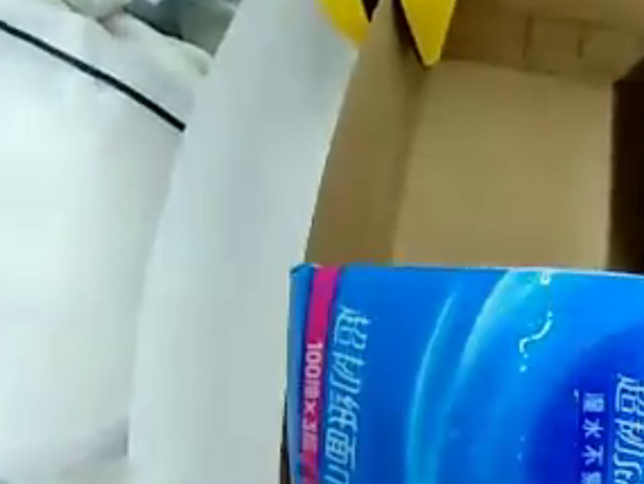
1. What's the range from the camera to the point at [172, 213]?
As far as I can tell, the point at [172, 213] is 26.9 centimetres from the camera.
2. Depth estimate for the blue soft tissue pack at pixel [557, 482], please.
The distance from the camera to the blue soft tissue pack at pixel [557, 482] is 5.2 centimetres.
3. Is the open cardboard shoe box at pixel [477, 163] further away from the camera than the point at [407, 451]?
Yes.
